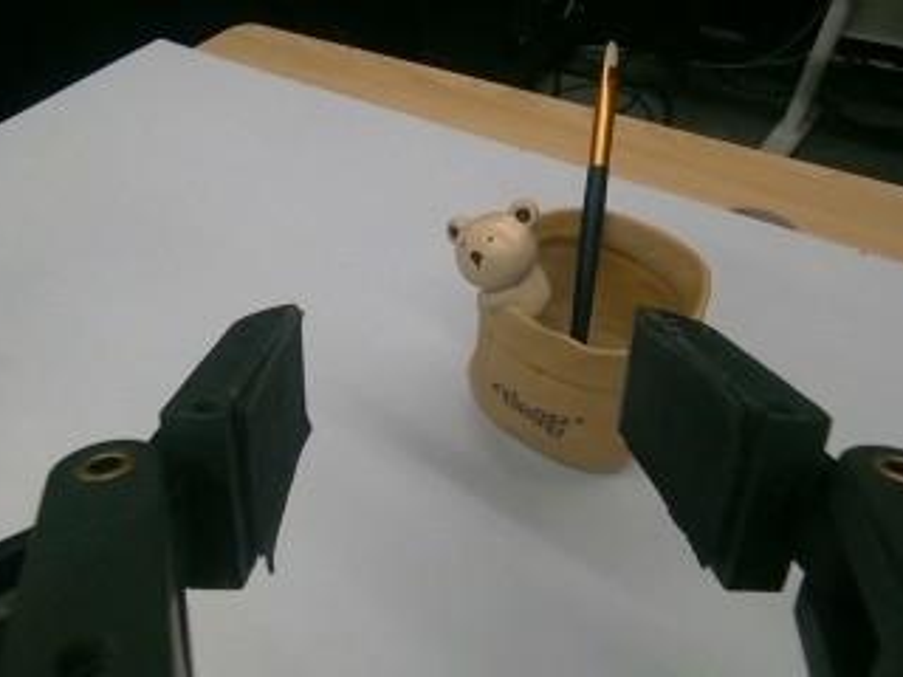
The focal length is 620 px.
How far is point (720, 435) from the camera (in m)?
0.077
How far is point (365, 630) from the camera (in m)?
0.220
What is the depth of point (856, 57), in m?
1.708
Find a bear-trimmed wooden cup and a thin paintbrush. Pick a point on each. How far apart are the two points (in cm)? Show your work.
Bear-trimmed wooden cup: pixel (548, 382), depth ≈ 21.3 cm
Thin paintbrush: pixel (605, 100), depth ≈ 22.2 cm
Gap across the image ≈ 10.4 cm
Depth gap = 22.2 − 21.3 = 0.9 cm
Distance = √(gap across the image² + depth gap²) = √(10.4² + 0.9²) = 10.4 cm
